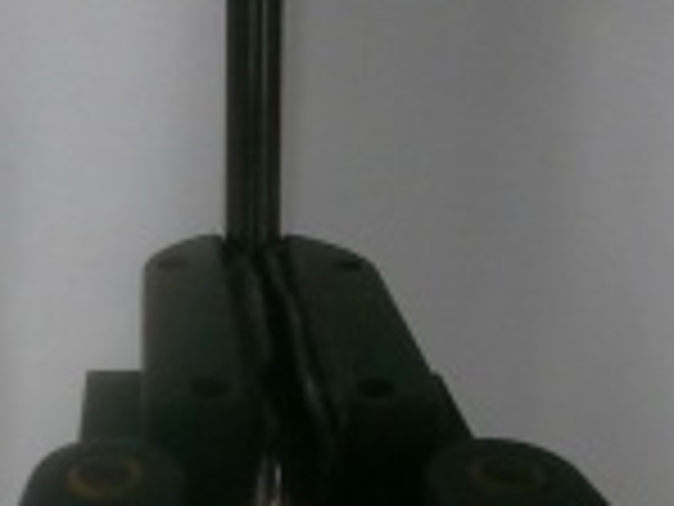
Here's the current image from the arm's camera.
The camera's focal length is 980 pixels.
(1) How much extra depth does point (590, 381) have over point (106, 6), in millimetres? Tell me briefly.
Solution: Point (590, 381) sits 25 mm further back.
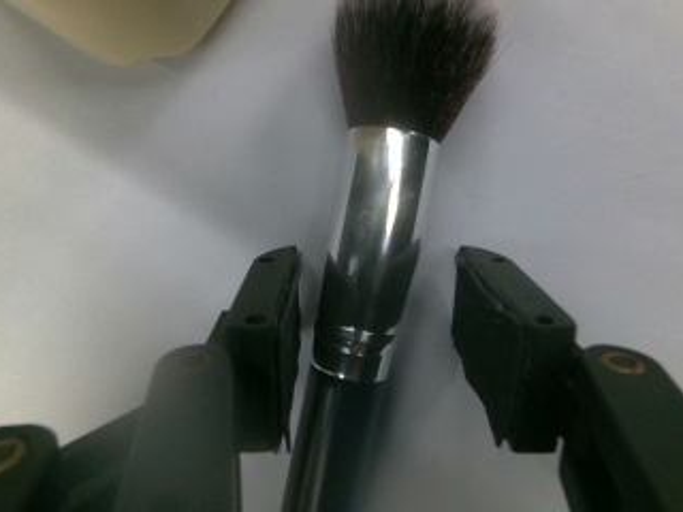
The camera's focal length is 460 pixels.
(2) How much extra depth does point (536, 80) have over the cup at (124, 24), in millimetres? Tell me briefly.
Solution: Point (536, 80) sits 21 mm further back.
